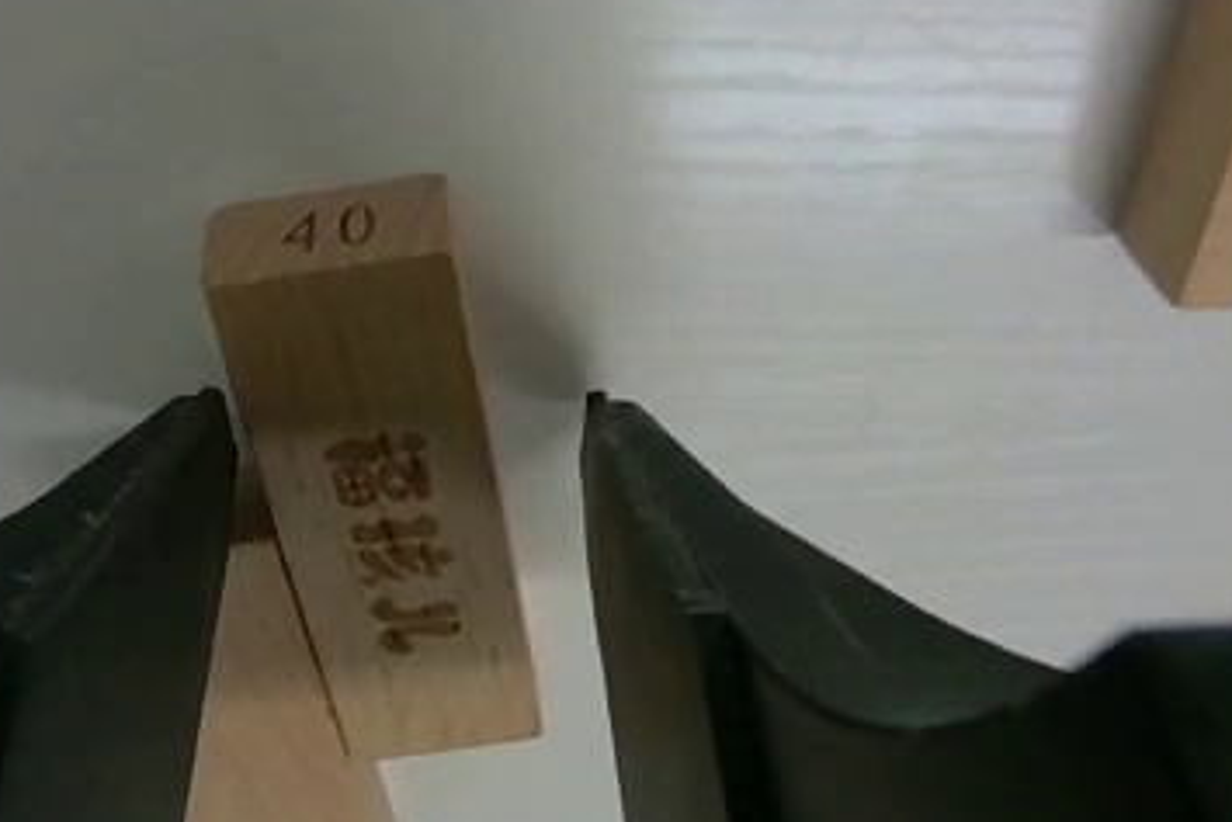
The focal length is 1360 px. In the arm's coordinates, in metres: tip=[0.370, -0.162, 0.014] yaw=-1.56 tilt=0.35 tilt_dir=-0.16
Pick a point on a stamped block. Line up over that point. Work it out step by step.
Stamped block: at (373, 483)
Going straight down, the gripper lands at: (399, 427)
Offset right in the image ~ -0.003 m
Offset up in the image ~ 0.000 m
Image right, in the arm's axes = (cos(yaw), sin(yaw)) = (cos(-1.56), sin(-1.56)) = (0.011, -1.000)
Image up, in the arm's axes = (-sin(yaw), cos(yaw)) = (1.000, 0.011)
Move = offset right * image right + offset up * image up = -0.003 * (0.011, -1.000) + 0.000 * (1.000, 0.011) = (0.000, 0.003) m
Target = tip + move = (0.370, -0.162) + (0.000, 0.003) = (0.370, -0.159) m
Distance to move = sqrt(0.000**2 + 0.003**2) = 0.003 m
Already lined up (within 0.02 m)? 0.003 < 0.02, so yes
